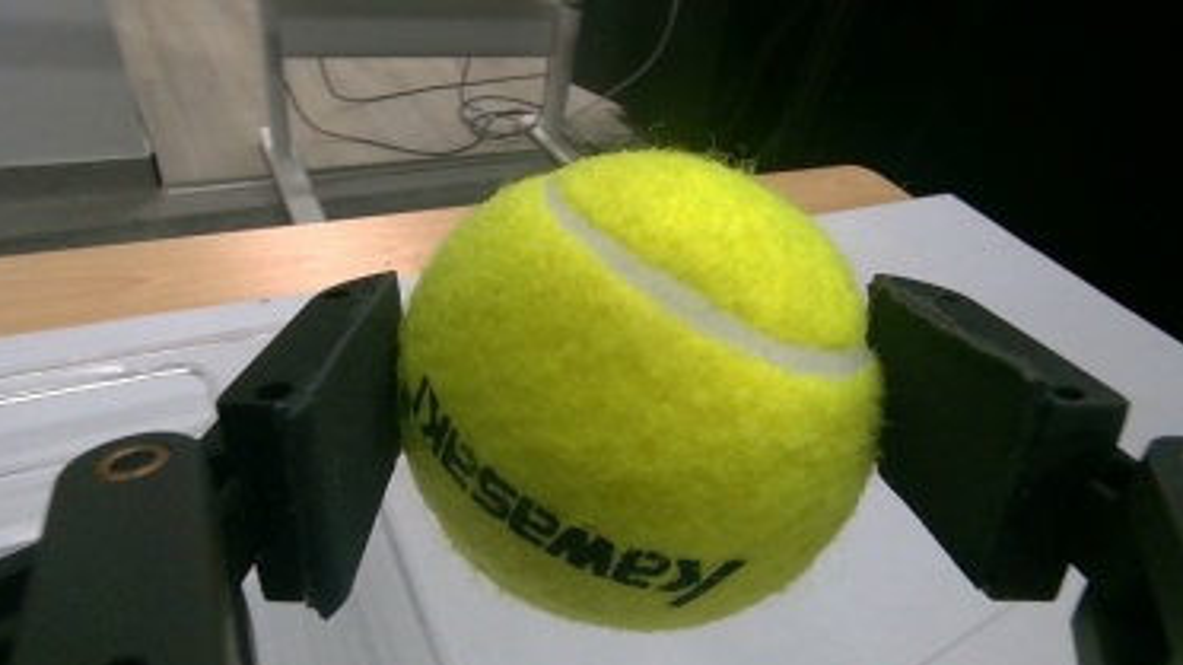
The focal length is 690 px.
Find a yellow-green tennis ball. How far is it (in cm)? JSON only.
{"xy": [640, 386], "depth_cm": 8.1}
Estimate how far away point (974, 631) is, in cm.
29.4
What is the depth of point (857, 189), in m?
0.68
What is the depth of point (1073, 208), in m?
1.11
